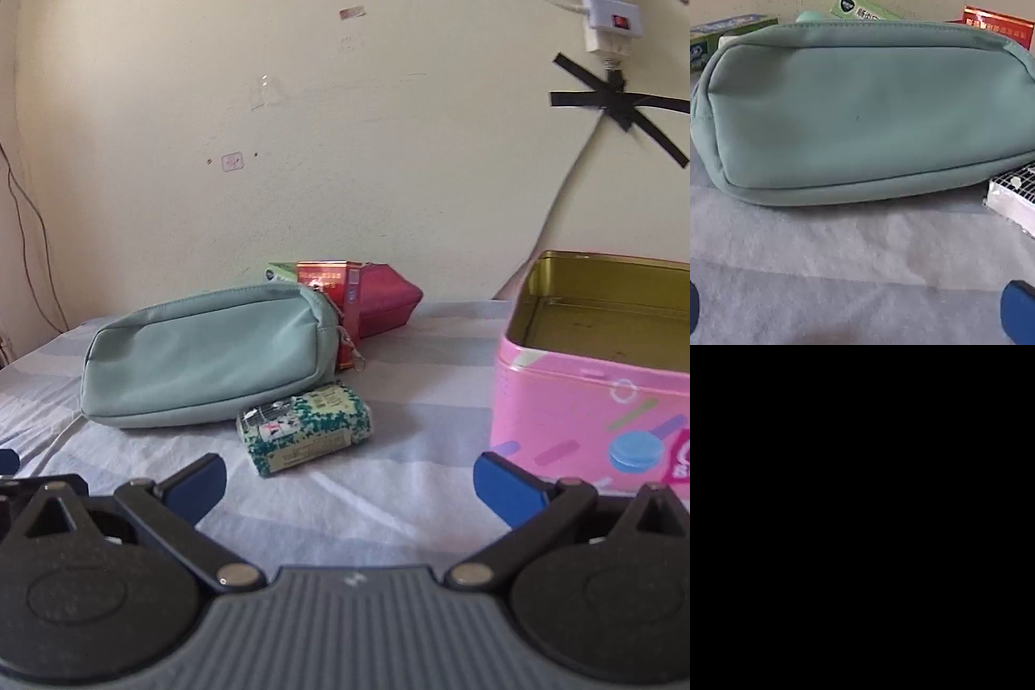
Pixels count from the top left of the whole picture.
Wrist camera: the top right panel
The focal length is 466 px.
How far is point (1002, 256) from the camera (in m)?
0.23
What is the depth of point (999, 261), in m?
0.22
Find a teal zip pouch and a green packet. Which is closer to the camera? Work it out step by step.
Teal zip pouch: at (878, 117), depth ≈ 25.3 cm
Green packet: at (863, 6), depth ≈ 41.4 cm
Depths: 25.3 < 41.4
Closer: teal zip pouch
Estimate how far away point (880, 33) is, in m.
0.27
